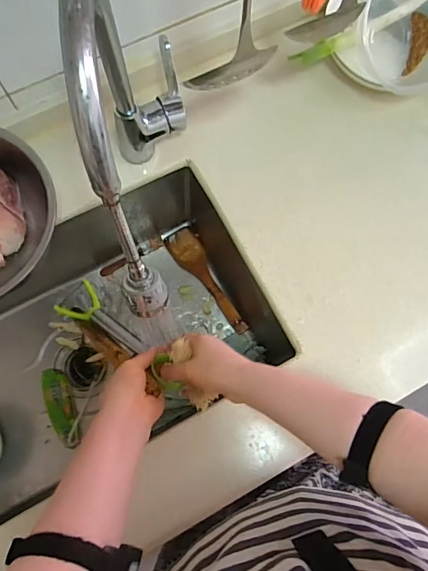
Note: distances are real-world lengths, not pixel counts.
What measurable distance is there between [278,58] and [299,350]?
0.451 meters

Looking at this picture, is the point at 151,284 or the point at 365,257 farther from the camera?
the point at 365,257

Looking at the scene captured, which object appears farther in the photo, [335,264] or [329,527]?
[335,264]

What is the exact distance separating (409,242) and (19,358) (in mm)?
718

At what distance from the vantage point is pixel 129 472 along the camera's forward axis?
429mm

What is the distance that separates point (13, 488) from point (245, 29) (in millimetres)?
866

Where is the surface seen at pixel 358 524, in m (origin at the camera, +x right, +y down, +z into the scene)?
(0.138, 0.228, 0.394)

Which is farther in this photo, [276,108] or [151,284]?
[276,108]

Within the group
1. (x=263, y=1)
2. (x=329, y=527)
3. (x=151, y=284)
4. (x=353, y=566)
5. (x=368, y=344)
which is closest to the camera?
(x=353, y=566)

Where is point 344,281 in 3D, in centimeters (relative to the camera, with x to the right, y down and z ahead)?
(18.8, -0.5, 61.9)

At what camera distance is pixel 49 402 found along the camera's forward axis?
78.5 cm

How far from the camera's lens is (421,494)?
0.335 m

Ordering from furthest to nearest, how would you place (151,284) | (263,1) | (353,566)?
(263,1) > (151,284) > (353,566)

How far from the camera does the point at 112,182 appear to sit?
1.218 feet

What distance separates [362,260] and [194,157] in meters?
0.291

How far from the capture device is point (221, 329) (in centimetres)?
82.6

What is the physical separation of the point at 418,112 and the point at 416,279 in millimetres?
267

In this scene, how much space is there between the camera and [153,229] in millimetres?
858

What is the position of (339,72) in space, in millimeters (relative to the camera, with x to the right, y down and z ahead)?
(195, -328, 687)

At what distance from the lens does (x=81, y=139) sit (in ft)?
1.093

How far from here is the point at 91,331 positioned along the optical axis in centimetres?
62.3

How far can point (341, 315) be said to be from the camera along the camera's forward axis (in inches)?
23.99

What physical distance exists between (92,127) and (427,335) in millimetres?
521
